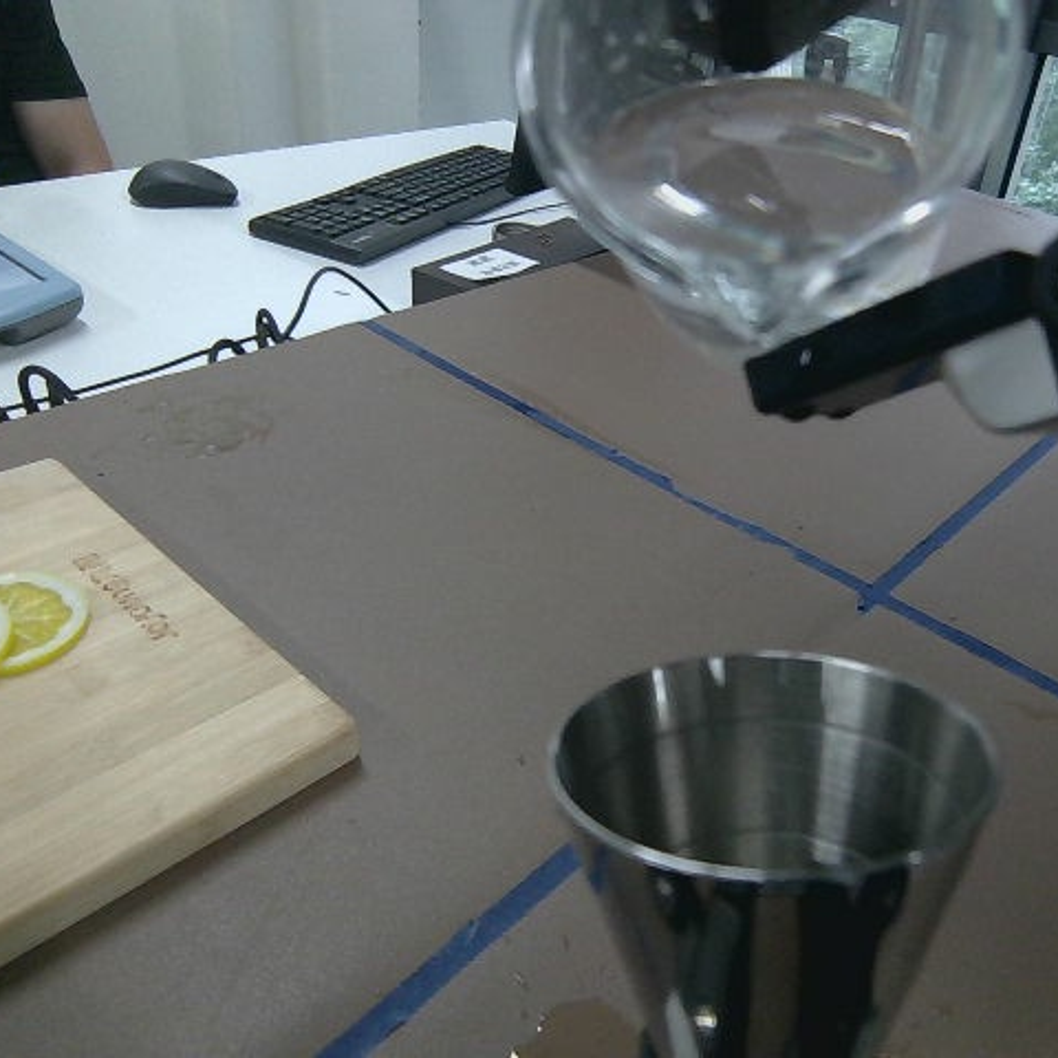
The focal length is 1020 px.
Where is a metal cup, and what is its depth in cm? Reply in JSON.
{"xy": [779, 810], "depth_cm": 13.5}
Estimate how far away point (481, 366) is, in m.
0.659
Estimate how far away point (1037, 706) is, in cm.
45.2
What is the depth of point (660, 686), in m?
0.131
